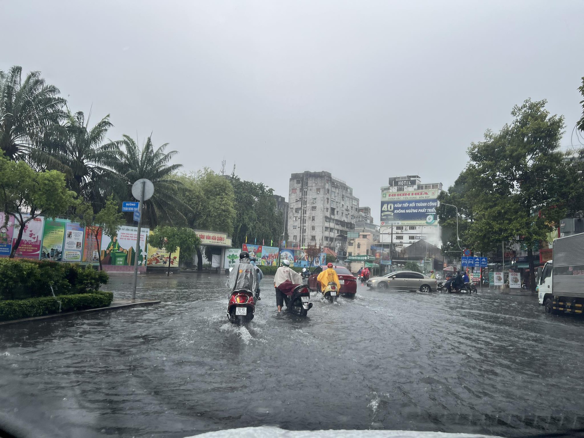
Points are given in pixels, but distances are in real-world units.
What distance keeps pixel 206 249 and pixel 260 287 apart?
2934 centimetres

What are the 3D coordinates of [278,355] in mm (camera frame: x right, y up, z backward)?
(-194, -1987, -6391)

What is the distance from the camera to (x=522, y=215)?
96.7 feet

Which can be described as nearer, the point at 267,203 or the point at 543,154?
the point at 543,154

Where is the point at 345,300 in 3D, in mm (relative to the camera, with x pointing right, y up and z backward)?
(2125, -3230, -17281)

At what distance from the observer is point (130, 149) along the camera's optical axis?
35594mm

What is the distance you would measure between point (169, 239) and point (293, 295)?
2935 cm

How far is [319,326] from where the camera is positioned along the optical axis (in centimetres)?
959

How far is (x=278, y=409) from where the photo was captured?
4035 millimetres

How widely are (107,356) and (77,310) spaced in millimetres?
4605

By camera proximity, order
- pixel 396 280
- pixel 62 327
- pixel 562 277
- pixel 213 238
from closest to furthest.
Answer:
pixel 62 327 → pixel 562 277 → pixel 396 280 → pixel 213 238

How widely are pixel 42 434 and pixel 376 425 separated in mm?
2671

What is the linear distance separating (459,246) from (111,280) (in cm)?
3340

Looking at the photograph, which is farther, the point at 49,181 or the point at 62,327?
the point at 49,181

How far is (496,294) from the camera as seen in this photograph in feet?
96.7

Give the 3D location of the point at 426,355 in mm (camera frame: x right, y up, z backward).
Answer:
(2088, -2115, -6789)

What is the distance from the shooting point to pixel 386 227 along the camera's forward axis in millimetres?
57969

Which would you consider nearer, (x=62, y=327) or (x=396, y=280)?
(x=62, y=327)

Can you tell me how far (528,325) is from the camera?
1160cm

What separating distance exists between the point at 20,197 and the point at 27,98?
10636 millimetres

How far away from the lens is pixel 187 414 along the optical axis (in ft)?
12.6

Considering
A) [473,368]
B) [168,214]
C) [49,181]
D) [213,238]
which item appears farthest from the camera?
[213,238]

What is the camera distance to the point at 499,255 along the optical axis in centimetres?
4406
